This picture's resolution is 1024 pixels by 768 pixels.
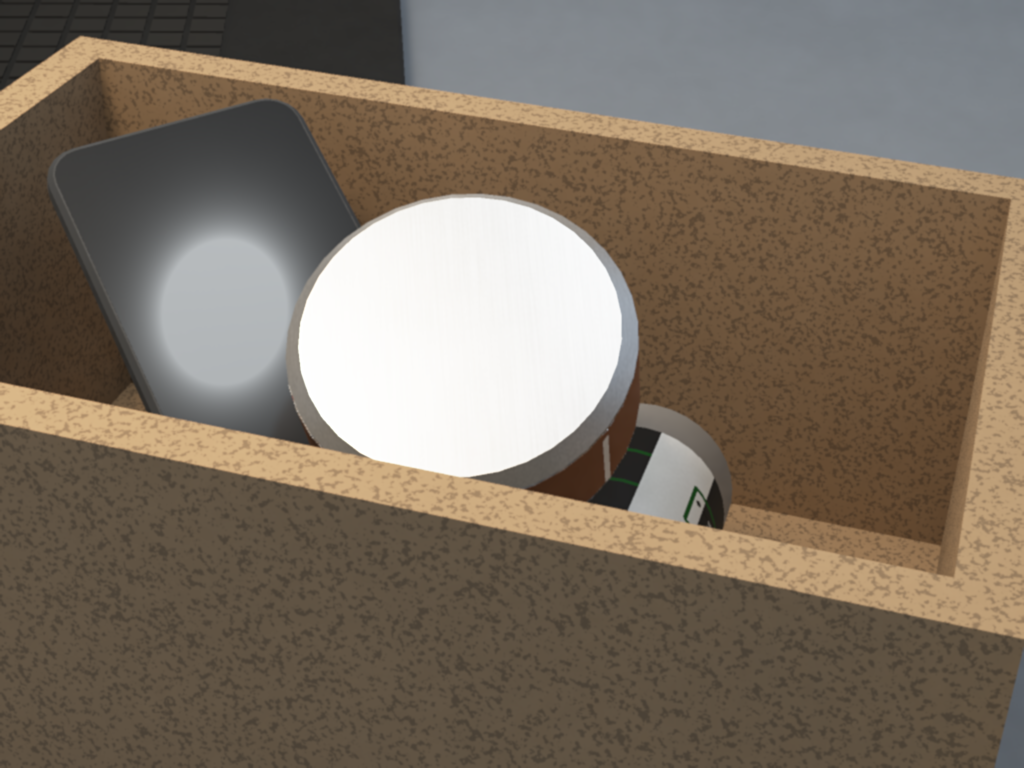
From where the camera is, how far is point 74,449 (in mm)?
366

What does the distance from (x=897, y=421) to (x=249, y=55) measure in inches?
16.59

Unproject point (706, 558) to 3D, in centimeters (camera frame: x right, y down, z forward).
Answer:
(3.7, 3.3, 33.7)

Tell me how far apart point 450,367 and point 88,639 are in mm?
103

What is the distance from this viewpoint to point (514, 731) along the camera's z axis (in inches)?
14.54

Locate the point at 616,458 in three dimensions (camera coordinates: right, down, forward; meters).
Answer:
(0.025, 0.018, 0.428)

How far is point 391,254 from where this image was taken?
43.1 cm

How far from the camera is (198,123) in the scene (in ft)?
1.605

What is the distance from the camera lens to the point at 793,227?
1.632 ft

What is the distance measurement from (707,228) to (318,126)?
120 mm

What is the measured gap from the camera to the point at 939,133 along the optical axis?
2.642 ft

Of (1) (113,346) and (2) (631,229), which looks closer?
(2) (631,229)

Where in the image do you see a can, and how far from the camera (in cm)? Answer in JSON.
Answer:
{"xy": [471, 346], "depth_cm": 41.7}

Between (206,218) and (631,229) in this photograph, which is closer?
(206,218)

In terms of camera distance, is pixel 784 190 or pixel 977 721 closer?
pixel 977 721

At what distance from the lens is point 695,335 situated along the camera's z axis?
20.66 inches

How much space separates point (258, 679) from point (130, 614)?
32mm

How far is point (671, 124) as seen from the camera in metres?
0.804
